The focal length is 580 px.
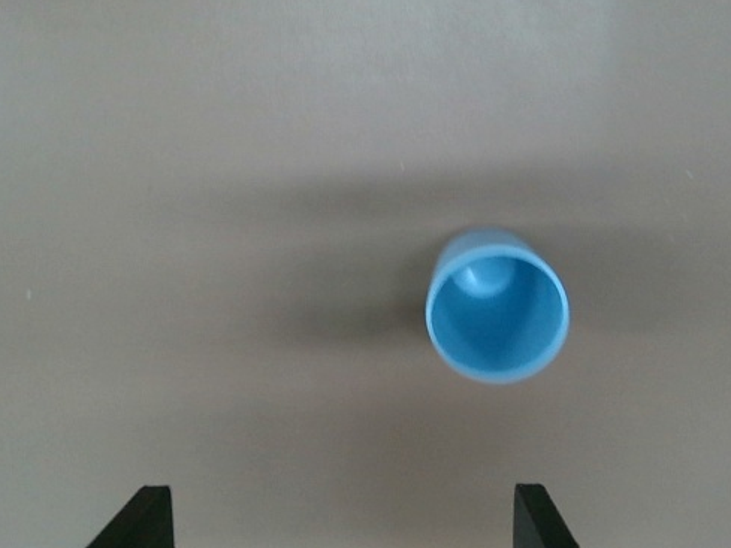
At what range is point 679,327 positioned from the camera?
0.42 meters

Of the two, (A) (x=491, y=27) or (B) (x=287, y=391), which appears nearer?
(A) (x=491, y=27)

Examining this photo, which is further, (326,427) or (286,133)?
(326,427)

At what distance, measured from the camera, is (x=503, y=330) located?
1.288 feet

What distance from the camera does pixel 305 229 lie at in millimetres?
421

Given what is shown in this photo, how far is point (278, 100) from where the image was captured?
1.289 feet

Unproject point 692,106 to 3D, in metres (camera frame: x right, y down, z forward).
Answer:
(0.212, -0.108, 0.367)

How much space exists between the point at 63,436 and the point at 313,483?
22.1 cm

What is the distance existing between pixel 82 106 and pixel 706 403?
20.01 inches

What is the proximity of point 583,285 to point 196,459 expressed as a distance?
0.35 metres

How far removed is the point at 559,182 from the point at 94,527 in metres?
0.51

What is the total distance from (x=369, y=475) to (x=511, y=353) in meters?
0.19

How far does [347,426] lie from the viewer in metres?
0.47

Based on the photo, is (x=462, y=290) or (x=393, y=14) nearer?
(x=393, y=14)

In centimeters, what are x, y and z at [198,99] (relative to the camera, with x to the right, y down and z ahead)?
(-11.4, -11.9, 39.8)

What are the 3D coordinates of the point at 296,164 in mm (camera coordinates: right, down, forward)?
(-48, -76, 406)

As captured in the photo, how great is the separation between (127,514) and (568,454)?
1.331ft

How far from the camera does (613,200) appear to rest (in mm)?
392

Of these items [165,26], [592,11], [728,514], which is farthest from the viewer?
[728,514]

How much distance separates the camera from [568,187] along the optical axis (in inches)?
15.45

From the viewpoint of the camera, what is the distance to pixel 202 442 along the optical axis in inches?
19.42

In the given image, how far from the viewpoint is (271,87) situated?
39.0 centimetres

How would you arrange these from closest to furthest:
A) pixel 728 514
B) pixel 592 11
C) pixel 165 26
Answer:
pixel 592 11, pixel 165 26, pixel 728 514
